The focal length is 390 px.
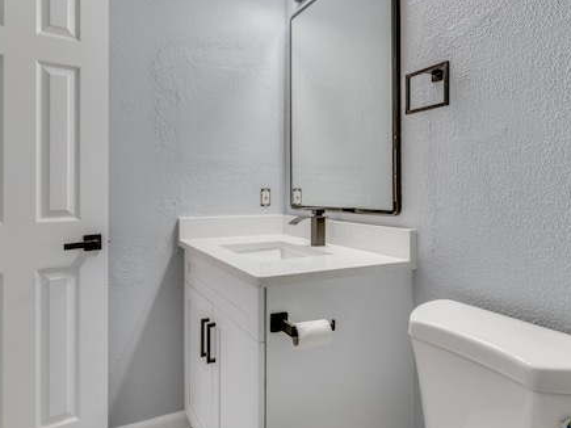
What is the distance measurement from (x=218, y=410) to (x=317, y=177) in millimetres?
1027

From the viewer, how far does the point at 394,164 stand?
1.38m

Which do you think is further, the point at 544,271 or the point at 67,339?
the point at 67,339

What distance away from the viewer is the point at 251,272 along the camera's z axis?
1.11m

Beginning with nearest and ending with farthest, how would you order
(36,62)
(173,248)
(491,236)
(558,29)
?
(558,29)
(491,236)
(36,62)
(173,248)

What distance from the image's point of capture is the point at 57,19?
141 cm

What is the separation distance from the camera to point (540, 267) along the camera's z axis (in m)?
0.98

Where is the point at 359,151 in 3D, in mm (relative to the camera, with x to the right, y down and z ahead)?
(298, -257, 1567)

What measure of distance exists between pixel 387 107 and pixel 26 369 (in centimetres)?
162

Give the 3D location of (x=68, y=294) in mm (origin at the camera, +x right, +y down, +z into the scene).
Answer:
(-833, 307, 1497)

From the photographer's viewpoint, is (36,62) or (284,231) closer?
(36,62)

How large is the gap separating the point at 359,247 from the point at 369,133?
1.49ft

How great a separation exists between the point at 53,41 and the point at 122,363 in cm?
135

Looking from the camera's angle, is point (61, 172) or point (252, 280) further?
point (61, 172)

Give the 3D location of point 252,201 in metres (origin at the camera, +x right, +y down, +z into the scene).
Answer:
(-0.17, -0.07, 2.00)

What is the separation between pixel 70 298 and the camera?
1.50 meters

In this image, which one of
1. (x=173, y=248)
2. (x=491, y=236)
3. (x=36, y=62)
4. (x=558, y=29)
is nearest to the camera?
(x=558, y=29)

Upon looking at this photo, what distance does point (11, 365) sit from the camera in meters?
1.40

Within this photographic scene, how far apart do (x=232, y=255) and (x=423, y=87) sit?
88 centimetres

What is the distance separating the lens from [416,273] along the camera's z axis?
1.34m

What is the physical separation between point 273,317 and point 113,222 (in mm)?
949

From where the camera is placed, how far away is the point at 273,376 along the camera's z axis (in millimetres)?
1123

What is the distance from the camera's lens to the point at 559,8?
89 cm
